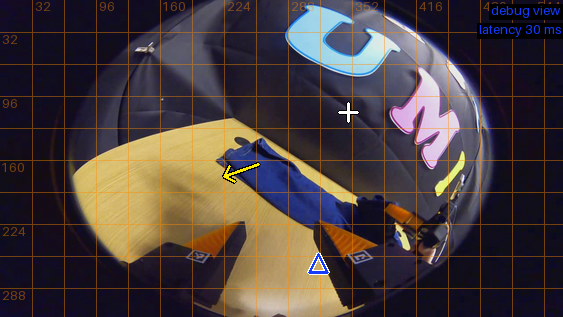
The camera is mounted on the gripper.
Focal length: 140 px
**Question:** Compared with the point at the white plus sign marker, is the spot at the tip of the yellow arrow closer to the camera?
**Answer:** yes

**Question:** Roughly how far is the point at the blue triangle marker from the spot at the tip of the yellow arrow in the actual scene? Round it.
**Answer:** About 24 cm, straight-line.

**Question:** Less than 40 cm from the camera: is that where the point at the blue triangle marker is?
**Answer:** yes

